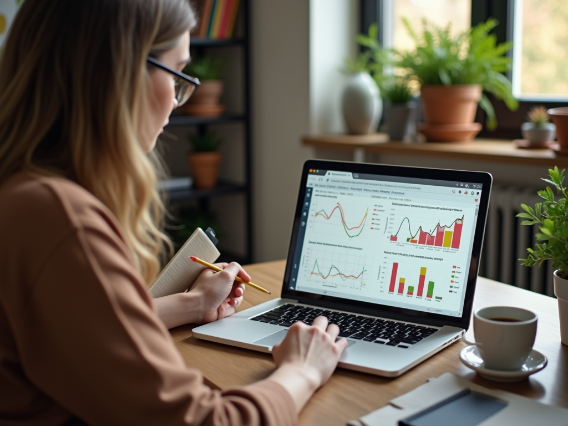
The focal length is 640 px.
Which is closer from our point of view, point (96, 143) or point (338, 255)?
point (96, 143)

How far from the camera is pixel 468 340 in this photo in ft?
3.20

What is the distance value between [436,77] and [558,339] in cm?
143

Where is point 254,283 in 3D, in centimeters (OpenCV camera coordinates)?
(-6, 15, 134)

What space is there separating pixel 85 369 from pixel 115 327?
5 centimetres

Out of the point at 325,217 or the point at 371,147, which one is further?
the point at 371,147

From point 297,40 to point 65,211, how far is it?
2.23 meters

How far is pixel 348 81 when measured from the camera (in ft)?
8.63

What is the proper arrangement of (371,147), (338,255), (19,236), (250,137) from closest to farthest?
(19,236)
(338,255)
(371,147)
(250,137)

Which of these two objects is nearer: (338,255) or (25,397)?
(25,397)

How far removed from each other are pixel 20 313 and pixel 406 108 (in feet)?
6.43

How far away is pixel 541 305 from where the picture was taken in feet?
3.90

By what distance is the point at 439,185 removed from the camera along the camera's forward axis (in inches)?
43.1

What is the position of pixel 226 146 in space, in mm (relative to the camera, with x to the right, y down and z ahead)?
(-297, -340, 3285)

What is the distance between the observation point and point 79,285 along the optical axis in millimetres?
648

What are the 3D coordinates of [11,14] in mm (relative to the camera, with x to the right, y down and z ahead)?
(-1133, -824, 2664)

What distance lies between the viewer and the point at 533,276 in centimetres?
209

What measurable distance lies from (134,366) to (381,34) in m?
2.38

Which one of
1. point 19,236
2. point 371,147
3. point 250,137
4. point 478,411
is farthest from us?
point 250,137

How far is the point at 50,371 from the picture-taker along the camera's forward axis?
683 millimetres

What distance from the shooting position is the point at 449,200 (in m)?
1.08

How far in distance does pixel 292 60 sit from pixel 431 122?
0.77 m

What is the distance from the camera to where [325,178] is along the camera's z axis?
47.1 inches
